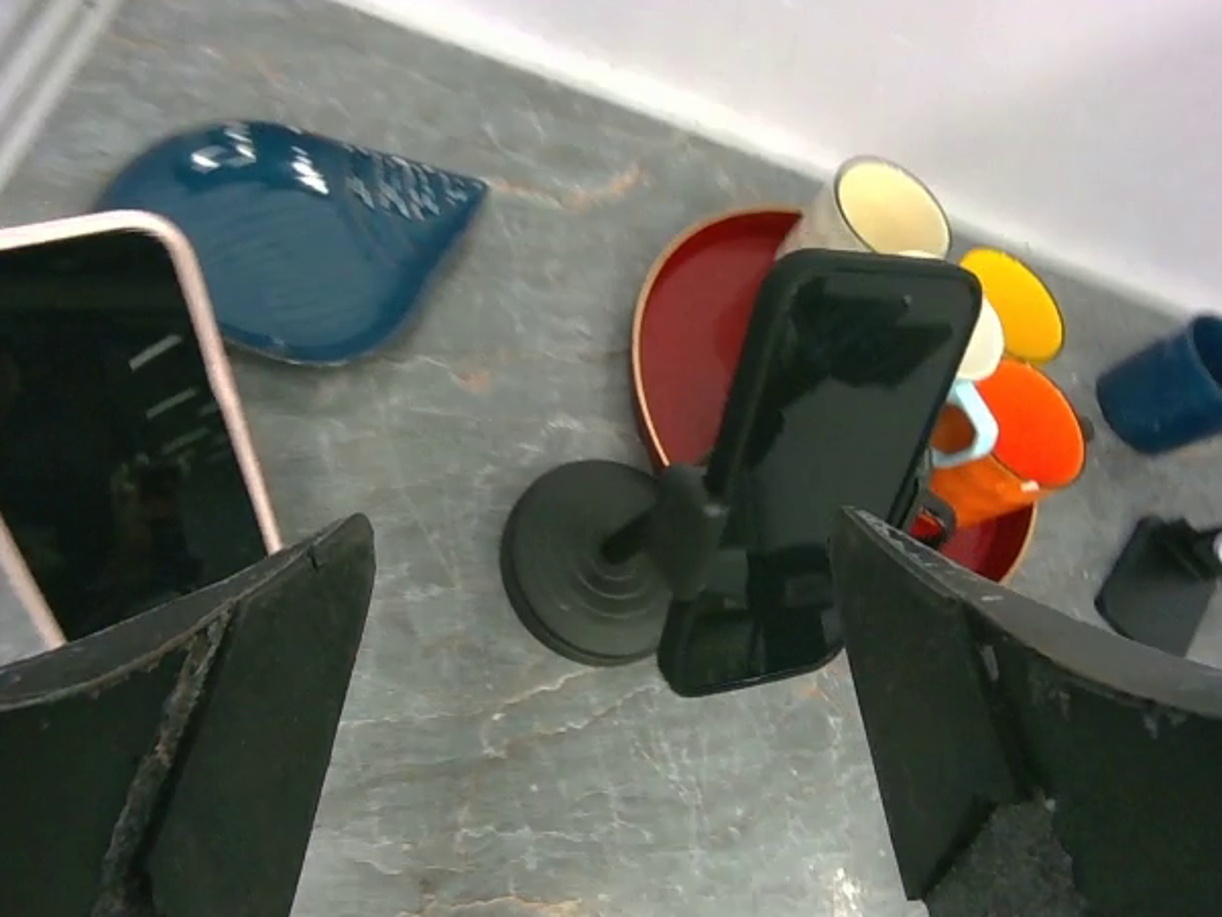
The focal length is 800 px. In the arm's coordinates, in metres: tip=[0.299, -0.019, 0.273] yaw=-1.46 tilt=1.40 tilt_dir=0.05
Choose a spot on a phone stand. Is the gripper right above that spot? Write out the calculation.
Phone stand: pixel (604, 539)
Where the gripper would land: (413, 738)
Gap right in the picture ≈ 0.086 m
Gap up in the picture ≈ 0.100 m
Picture right, in the arm's axes = (cos(yaw), sin(yaw)) = (cos(-1.46), sin(-1.46)) = (0.111, -0.994)
Picture up, in the arm's axes = (-sin(yaw), cos(yaw)) = (0.994, 0.111)
Move = gap right * picture right + gap up * picture up = 0.086 * (0.111, -0.994) + 0.100 * (0.994, 0.111) = (0.109, -0.074) m
New position = tip + move = (0.299, -0.019) + (0.109, -0.074) = (0.408, -0.093) m
Length of the move = sqrt(0.109^2 + (-0.074)^2) = 0.132 m
Lined up (within 0.02 m)? 0.132 >= 0.02, so no
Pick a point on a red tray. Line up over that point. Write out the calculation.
Red tray: pixel (700, 291)
Where the gripper would land: (413, 738)
Gap right in the picture ≈ 0.156 m
Gap up in the picture ≈ 0.293 m
Picture right, in the arm's axes = (cos(yaw), sin(yaw)) = (cos(-1.46), sin(-1.46)) = (0.111, -0.994)
Picture up, in the arm's axes = (-sin(yaw), cos(yaw)) = (0.994, 0.111)
Move = gap right * picture right + gap up * picture up = 0.156 * (0.111, -0.994) + 0.293 * (0.994, 0.111) = (0.309, -0.123) m
New position = tip + move = (0.299, -0.019) + (0.309, -0.123) = (0.608, -0.142) m
Length of the move = sqrt(0.309^2 + (-0.123)^2) = 0.333 m
Lined up to begin with (within 0.02 m)? 0.333 >= 0.02, so no
